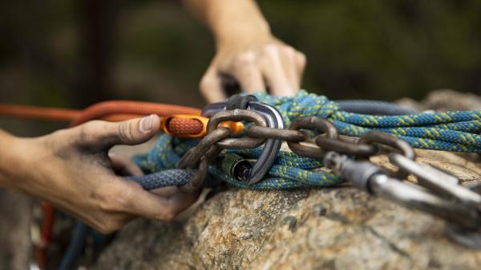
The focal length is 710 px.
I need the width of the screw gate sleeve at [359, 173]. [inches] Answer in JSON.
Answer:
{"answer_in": 0.8}
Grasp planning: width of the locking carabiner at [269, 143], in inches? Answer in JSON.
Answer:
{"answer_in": 2.7}
